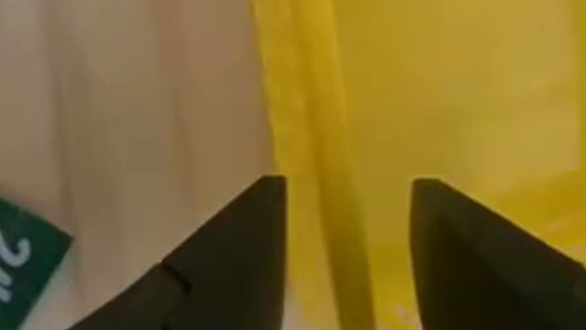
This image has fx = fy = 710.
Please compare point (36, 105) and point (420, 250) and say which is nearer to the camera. point (420, 250)
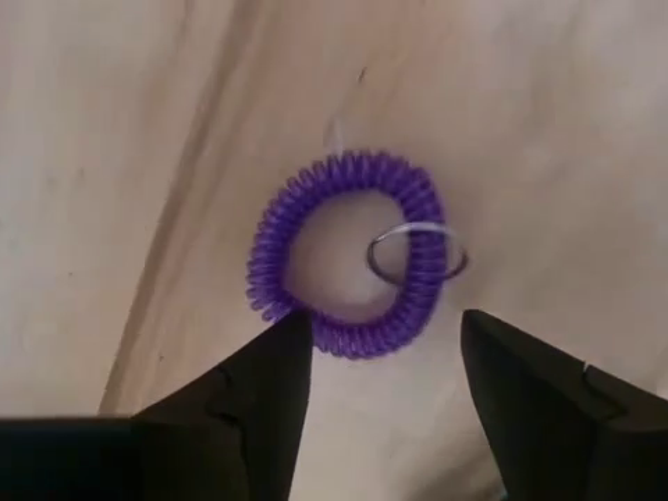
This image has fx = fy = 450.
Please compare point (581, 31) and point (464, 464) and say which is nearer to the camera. point (581, 31)
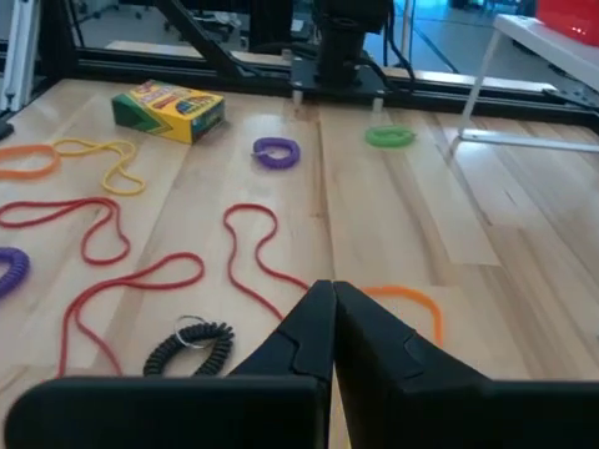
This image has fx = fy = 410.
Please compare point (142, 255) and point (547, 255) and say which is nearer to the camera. point (142, 255)
